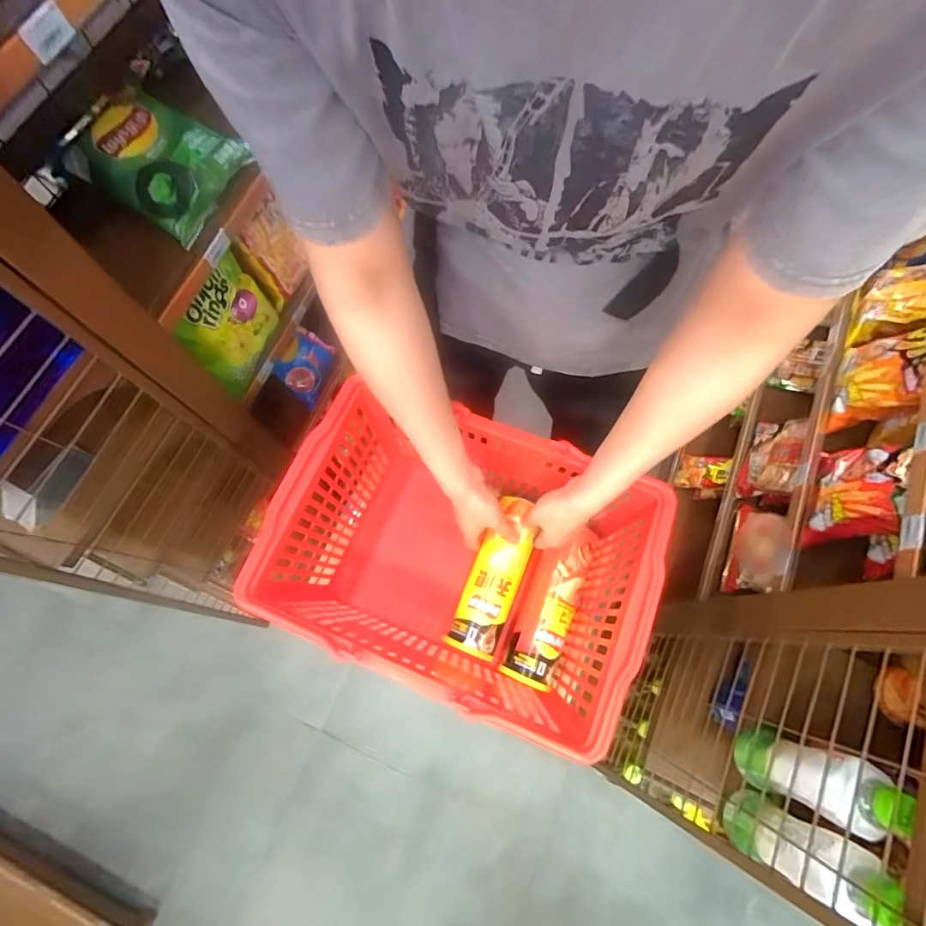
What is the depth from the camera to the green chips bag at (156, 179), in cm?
61.4
